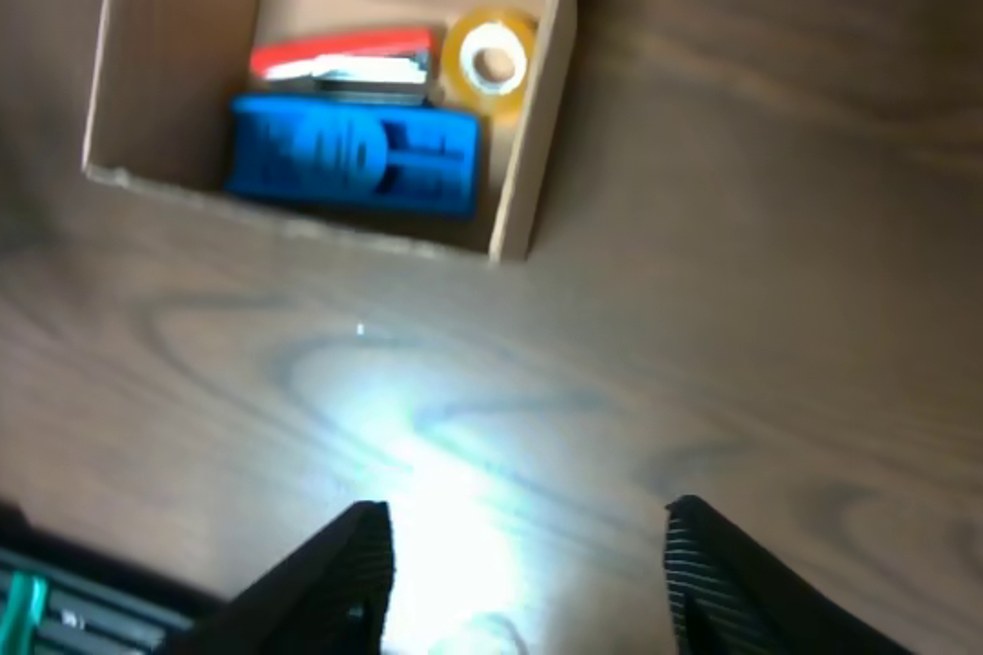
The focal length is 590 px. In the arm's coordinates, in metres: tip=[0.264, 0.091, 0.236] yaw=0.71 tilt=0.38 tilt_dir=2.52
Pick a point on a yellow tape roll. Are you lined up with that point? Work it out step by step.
Yellow tape roll: at (503, 93)
Spot straight below the gripper: (567, 362)
Error right in the picture ≈ -0.037 m
Error up in the picture ≈ 0.150 m
Picture right, in the arm's axes = (cos(yaw), sin(yaw)) = (cos(0.71), sin(0.71)) = (0.758, 0.652)
Picture up, in the arm's axes = (-sin(yaw), cos(yaw)) = (-0.652, 0.758)
Move = error right × picture right + error up × picture up = -0.037 × (0.758, 0.652) + 0.150 × (-0.652, 0.758) = (-0.126, 0.090) m
Target = tip + move = (0.264, 0.091) + (-0.126, 0.090) = (0.138, 0.181) m
Length of the move = √((-0.126)² + 0.090²) = 0.155 m
Lined up (within 0.02 m)? 0.155 ≥ 0.02, so no
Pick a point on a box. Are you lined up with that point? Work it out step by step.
Box: at (175, 44)
Spot straight below the gripper: (567, 362)
Error right in the picture ≈ -0.192 m
Error up in the picture ≈ 0.160 m
Picture right, in the arm's axes = (cos(yaw), sin(yaw)) = (cos(0.71), sin(0.71)) = (0.758, 0.652)
Picture up, in the arm's axes = (-sin(yaw), cos(yaw)) = (-0.652, 0.758)
Move = error right × picture right + error up × picture up = -0.192 × (0.758, 0.652) + 0.160 × (-0.652, 0.758) = (-0.250, -0.004) m
Target = tip + move = (0.264, 0.091) + (-0.250, -0.004) = (0.014, 0.087) m
Length of the move = √((-0.250)² + (-0.004)²) = 0.250 m
Lined up (within 0.02 m)? 0.250 ≥ 0.02, so no
